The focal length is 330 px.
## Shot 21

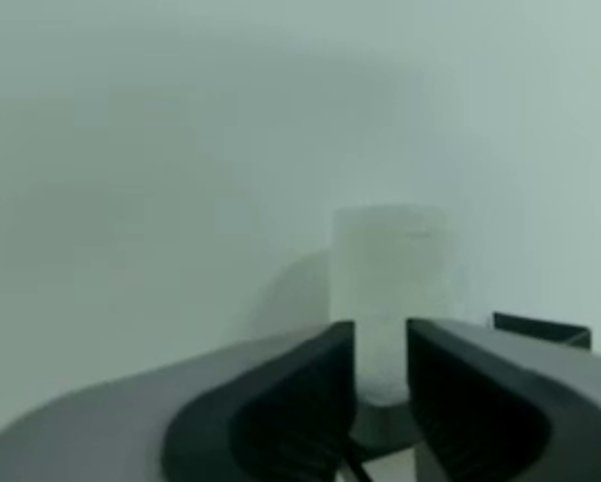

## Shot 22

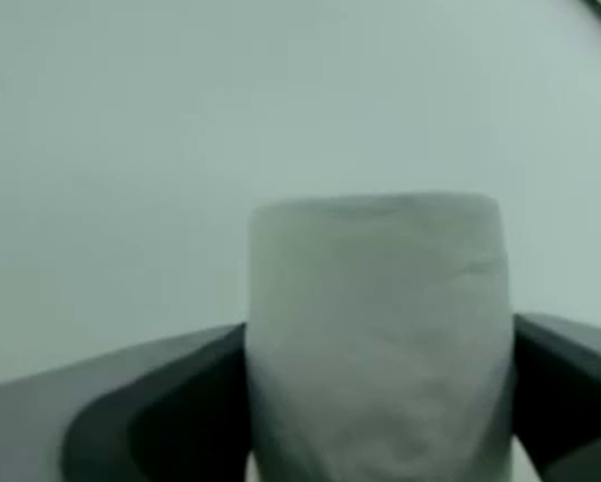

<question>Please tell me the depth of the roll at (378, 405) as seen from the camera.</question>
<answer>Approx. 8.9 cm</answer>
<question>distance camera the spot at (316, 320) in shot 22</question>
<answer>Approx. 9.1 cm</answer>
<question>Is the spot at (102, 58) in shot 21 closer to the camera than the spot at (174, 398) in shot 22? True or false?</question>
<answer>False</answer>
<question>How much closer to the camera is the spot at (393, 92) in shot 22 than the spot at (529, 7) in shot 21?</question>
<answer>10.0 cm</answer>
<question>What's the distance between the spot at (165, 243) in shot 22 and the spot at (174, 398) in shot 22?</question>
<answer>Approx. 9.1 cm</answer>
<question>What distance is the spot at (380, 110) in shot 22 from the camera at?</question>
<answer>Approx. 23.9 cm</answer>
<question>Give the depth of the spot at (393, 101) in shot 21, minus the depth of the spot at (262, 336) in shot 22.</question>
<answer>17.5 cm</answer>
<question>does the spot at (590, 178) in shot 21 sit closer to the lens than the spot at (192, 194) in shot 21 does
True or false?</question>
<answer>False</answer>
